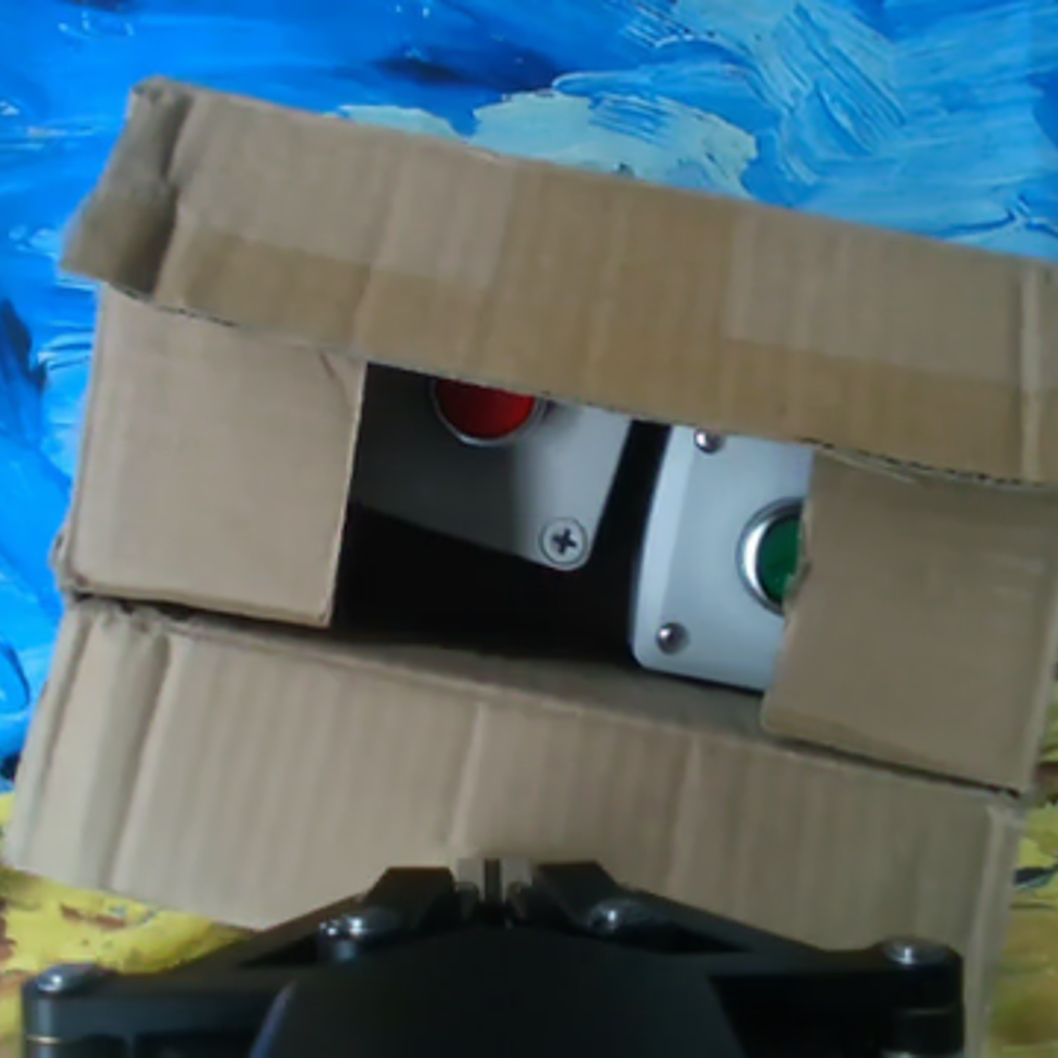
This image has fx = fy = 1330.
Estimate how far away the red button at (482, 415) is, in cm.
32.5
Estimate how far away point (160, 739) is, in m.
0.274
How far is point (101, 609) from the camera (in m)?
0.275
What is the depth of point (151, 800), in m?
0.273
